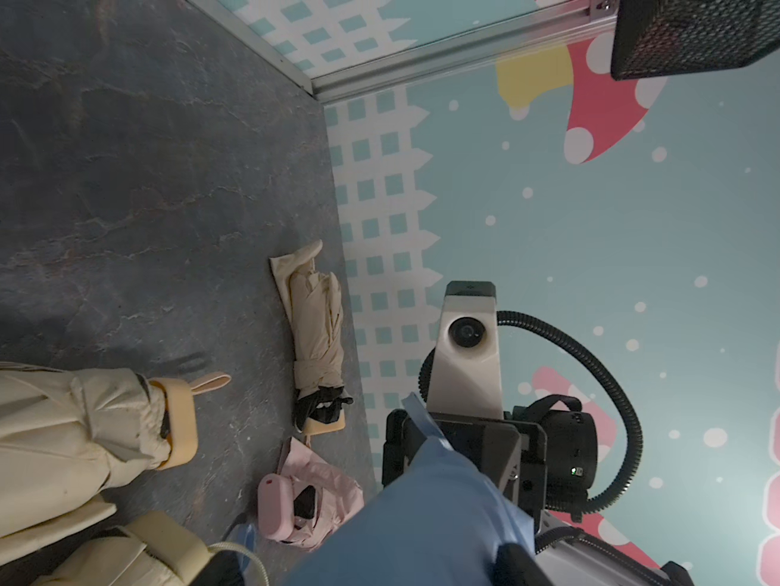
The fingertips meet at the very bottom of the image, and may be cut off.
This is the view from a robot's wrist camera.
remaining end effector advance to the strapped beige umbrella at pixel 307,289 = 37.3 cm.
lateral correction for the strapped beige umbrella at pixel 307,289 = 6.2 cm left.
